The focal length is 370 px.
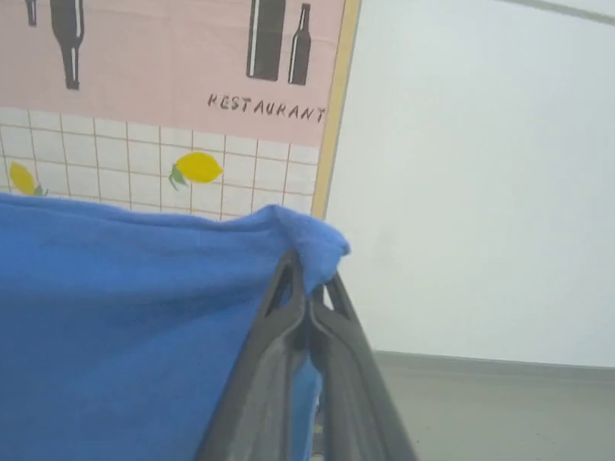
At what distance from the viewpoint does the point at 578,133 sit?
0.674 metres

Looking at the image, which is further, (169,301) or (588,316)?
(588,316)

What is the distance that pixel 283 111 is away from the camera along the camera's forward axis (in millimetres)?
486

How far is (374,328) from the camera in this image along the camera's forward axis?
84.6cm

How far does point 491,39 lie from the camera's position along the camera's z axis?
0.607 metres

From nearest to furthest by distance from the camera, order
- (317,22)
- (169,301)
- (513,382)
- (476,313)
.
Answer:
(169,301) < (317,22) < (476,313) < (513,382)

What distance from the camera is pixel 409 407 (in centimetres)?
82.1

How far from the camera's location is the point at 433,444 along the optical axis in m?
0.749

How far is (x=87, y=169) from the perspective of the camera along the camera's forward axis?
1.678ft

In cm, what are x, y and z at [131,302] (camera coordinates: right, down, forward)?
(-6.5, 2.7, 13.4)

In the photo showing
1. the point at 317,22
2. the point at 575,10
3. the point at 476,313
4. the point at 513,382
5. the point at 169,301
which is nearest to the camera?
the point at 169,301

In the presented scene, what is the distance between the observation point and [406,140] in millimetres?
671

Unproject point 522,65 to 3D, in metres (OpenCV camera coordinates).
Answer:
(0.359, -0.276, 0.625)

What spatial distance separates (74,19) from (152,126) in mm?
153

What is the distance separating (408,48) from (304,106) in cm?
25.0

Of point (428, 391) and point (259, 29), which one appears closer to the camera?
point (259, 29)

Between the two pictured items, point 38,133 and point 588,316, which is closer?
point 38,133

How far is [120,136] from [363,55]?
398 mm

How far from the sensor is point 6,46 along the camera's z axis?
442 millimetres

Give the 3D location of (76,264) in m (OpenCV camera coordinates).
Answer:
(-0.087, 0.013, 0.136)

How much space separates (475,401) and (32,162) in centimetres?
98.5

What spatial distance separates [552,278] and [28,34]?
3.284 feet

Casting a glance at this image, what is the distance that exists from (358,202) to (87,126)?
1.530 feet
